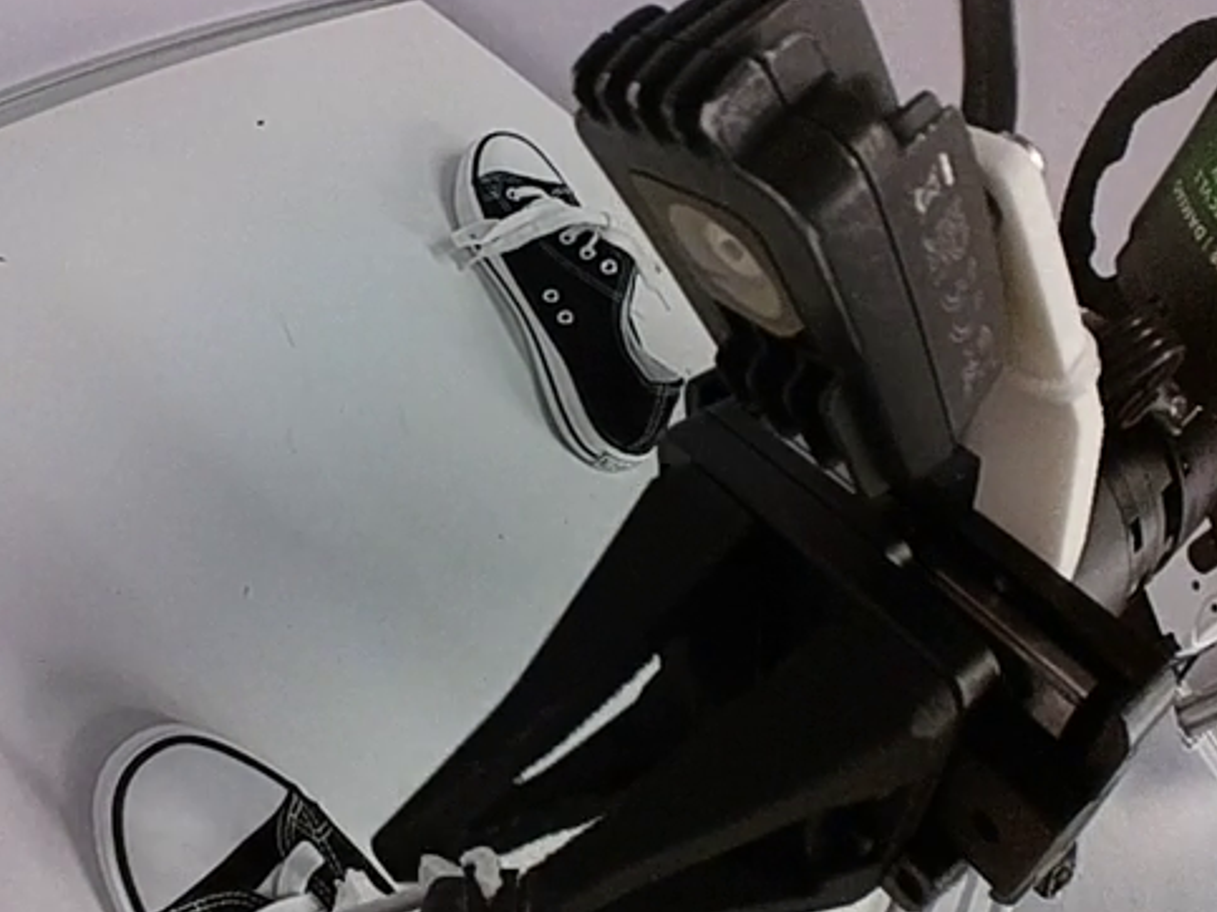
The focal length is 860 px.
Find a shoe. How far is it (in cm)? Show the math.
Location: (555, 258)
Edge pixels: (516, 324), (635, 258)
Span in pixels = √((635 − 516)² + (324 − 258)²) = 136 px
Real span ≈ 8.1 cm
Depth = focal length × real span / span in pixels = 860 × 8.1 / 136 = 51.2 cm
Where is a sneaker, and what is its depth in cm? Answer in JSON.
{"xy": [225, 862], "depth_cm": 26.7}
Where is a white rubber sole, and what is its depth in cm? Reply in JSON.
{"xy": [565, 414], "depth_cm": 48.1}
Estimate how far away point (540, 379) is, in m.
0.499
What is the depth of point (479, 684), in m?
0.390
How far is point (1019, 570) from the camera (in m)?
0.108
